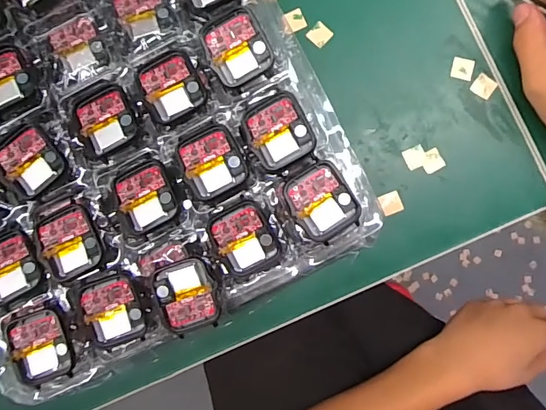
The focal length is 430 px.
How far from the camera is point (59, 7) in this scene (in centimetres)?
28.3

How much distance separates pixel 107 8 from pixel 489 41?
274mm

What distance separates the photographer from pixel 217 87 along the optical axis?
277mm

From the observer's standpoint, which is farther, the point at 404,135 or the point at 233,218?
the point at 404,135

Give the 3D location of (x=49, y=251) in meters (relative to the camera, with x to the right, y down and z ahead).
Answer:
(-0.139, 0.029, 0.268)

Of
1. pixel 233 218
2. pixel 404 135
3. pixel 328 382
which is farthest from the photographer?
pixel 328 382

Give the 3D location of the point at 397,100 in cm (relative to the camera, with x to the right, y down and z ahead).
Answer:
(9.4, -7.9, 32.5)

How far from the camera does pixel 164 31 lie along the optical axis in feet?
0.93

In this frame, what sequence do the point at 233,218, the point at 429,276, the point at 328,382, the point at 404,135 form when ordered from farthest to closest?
the point at 429,276, the point at 328,382, the point at 404,135, the point at 233,218

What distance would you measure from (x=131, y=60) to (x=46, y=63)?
58 mm

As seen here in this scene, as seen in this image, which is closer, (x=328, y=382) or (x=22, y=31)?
(x=22, y=31)

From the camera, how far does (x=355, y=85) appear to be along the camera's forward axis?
327mm

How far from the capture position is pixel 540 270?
100.7cm

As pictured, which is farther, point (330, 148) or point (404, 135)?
point (404, 135)

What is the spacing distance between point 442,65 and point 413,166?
0.262ft

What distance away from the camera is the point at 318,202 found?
0.870 ft

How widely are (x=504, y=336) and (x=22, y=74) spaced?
1.479 feet

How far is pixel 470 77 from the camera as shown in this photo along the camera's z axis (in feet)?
1.05

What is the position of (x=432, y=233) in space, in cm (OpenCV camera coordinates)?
(12.0, 2.1, 32.6)

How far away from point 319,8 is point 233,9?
0.294 feet

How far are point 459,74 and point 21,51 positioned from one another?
0.998 ft

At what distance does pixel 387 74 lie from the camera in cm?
32.8

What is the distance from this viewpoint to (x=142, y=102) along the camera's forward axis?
0.27m
